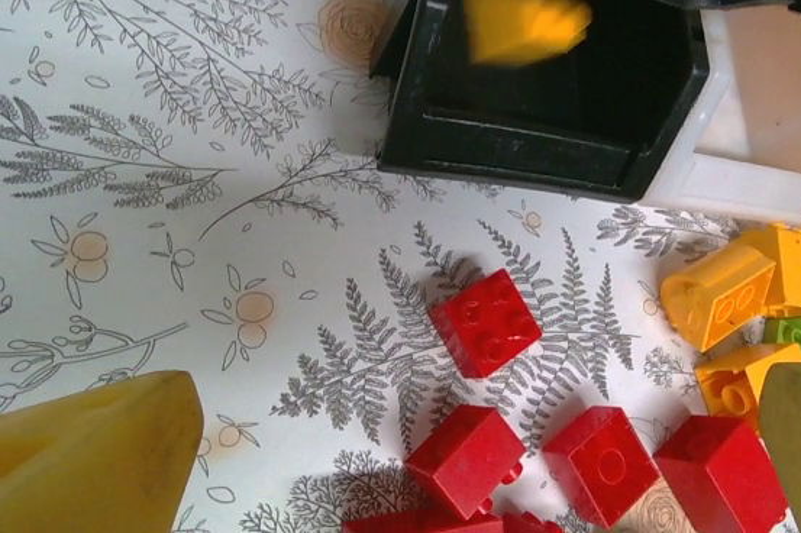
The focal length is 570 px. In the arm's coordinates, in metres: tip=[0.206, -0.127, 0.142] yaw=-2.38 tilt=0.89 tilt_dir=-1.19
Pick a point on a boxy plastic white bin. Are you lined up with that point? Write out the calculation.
Boxy plastic white bin: pixel (793, 116)
Where the gripper would land if it went straight down: (327, 396)
Gap right in the image ≈ 0.236 m
Gap up in the image ≈ 0.142 m
Image right, in the arm's axes = (cos(yaw), sin(yaw)) = (cos(-2.38), sin(-2.38)) = (-0.724, -0.690)
Image up, in the arm's axes = (-sin(yaw), cos(yaw)) = (0.690, -0.724)
Move = gap right * image right + gap up * image up = 0.236 * (-0.724, -0.690) + 0.142 * (0.690, -0.724) = (-0.073, -0.266) m
Target = tip + move = (0.206, -0.127) + (-0.073, -0.266) = (0.133, -0.393) m
Distance to move = sqrt((-0.073)^2 + (-0.266)^2) = 0.276 m
Lined up (within 0.02 m)? 0.276 >= 0.02, so no
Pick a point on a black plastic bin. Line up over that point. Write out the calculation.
Black plastic bin: pixel (510, 133)
Where the gripper would land if it went straight down: (327, 396)
Gap right in the image ≈ 0.054 m
Gap up in the image ≈ 0.095 m
Image right, in the arm's axes = (cos(yaw), sin(yaw)) = (cos(-2.38), sin(-2.38)) = (-0.724, -0.690)
Image up, in the arm's axes = (-sin(yaw), cos(yaw)) = (0.690, -0.724)
Move = gap right * image right + gap up * image up = 0.054 * (-0.724, -0.690) + 0.095 * (0.690, -0.724) = (0.026, -0.106) m
Target = tip + move = (0.206, -0.127) + (0.026, -0.106) = (0.232, -0.233) m
Distance to move = sqrt(0.026^2 + (-0.106)^2) = 0.109 m
Lined up before moving (within 0.02 m)? 0.109 >= 0.02, so no
